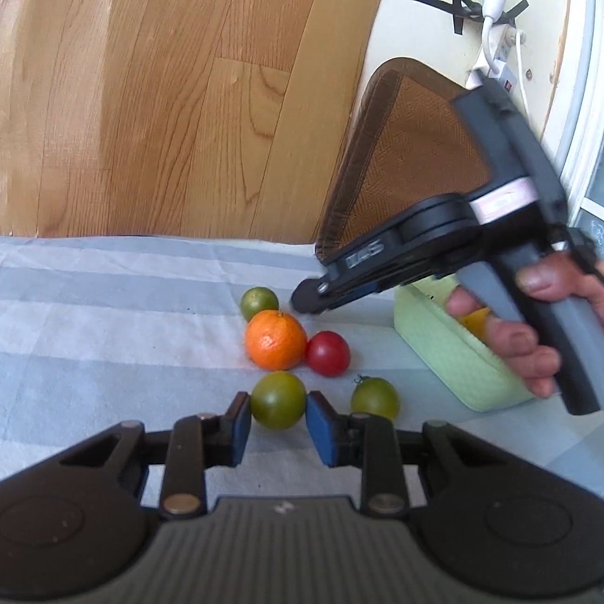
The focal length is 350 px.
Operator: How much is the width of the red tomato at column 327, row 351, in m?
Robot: The red tomato at column 327, row 351: about 0.030 m.
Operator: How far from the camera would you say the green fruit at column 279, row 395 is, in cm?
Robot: Estimated at 14.1 cm.
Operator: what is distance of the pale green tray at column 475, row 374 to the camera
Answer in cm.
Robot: 21.4 cm, roughly.
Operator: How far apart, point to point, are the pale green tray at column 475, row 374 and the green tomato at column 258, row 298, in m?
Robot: Roughly 0.164 m in a straight line.
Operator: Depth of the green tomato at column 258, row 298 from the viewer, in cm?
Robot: Around 24.3 cm.
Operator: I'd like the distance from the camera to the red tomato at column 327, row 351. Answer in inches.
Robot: It's about 8.3 in away.
